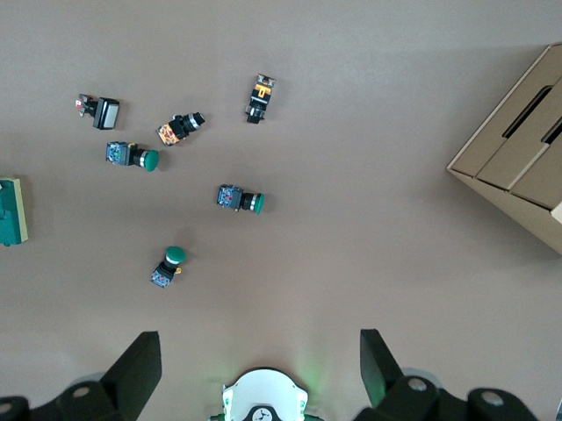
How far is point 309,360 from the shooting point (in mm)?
736

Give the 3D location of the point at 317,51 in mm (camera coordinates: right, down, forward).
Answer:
(55, -259, 544)

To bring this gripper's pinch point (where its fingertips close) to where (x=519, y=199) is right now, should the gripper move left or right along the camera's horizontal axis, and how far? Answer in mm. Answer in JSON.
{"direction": "right", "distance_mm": 304}

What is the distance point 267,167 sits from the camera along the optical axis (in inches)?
23.76

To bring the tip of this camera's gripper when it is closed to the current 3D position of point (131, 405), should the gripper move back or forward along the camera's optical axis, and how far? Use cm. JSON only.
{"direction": "back", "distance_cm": 4.3}

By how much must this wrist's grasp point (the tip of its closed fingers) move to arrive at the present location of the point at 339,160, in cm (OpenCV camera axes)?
(11.0, -15.0, 43.6)

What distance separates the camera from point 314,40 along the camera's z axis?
54.0 cm

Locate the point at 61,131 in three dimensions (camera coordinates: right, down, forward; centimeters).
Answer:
(-38.3, -14.0, 58.3)

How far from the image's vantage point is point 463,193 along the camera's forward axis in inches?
24.32

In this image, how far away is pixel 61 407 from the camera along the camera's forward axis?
0.319ft

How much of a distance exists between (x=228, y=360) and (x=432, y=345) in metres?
0.440

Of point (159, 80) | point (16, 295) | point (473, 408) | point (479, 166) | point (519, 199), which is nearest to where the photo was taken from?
point (473, 408)

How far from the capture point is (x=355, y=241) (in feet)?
2.128

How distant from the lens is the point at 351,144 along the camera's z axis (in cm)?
59.1

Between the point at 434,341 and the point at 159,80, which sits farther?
the point at 434,341

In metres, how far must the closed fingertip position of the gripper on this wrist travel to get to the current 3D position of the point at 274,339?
0.595

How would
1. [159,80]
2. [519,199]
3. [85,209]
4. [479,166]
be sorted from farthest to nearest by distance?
[85,209], [159,80], [479,166], [519,199]

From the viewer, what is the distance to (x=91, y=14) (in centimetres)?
52.9

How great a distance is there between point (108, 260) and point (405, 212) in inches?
22.75

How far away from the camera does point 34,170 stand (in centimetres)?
60.6

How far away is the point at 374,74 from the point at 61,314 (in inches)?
30.28

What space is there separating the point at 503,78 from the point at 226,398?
2.686 feet

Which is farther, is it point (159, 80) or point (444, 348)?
point (444, 348)

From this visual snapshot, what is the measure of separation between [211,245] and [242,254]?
0.063 meters

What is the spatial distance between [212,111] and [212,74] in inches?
2.36

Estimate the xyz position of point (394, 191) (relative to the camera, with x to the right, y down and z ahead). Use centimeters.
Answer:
(20.3, -3.7, 61.8)

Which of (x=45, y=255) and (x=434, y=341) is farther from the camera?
(x=434, y=341)
